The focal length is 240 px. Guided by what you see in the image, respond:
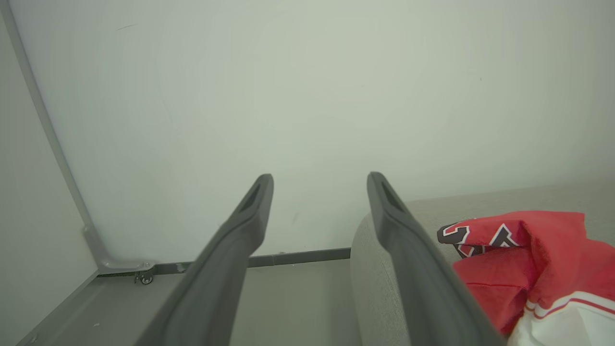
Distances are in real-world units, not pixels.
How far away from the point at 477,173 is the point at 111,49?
1231 millimetres

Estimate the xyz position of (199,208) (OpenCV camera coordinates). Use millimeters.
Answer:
(-405, 65, 888)

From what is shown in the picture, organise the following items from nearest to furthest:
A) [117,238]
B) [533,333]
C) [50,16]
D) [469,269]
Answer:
[533,333]
[469,269]
[50,16]
[117,238]

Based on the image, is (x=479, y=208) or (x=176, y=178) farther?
(x=176, y=178)

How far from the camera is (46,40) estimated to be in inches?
26.74

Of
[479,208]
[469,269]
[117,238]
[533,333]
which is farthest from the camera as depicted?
[117,238]

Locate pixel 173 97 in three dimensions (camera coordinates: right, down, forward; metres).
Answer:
(-0.420, -0.294, 0.743)

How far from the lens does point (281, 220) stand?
903 mm

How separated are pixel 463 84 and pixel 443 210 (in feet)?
1.463

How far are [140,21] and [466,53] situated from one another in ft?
3.066

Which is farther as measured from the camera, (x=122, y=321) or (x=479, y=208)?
(x=122, y=321)

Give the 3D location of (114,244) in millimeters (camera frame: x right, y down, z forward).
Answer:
(-782, 217, 948)

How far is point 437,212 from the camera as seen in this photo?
0.497m

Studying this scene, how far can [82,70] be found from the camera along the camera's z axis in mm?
717

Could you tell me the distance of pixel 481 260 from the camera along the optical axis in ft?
0.810

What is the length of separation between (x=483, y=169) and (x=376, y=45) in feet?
1.792

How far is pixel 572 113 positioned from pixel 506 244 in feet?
2.864

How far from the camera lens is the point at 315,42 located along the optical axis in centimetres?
67.1

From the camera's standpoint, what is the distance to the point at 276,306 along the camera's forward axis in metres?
0.792

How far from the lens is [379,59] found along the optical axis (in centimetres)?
68.2

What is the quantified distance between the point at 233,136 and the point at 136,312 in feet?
2.309

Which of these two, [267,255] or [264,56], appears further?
[267,255]

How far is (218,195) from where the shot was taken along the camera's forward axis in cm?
86.6
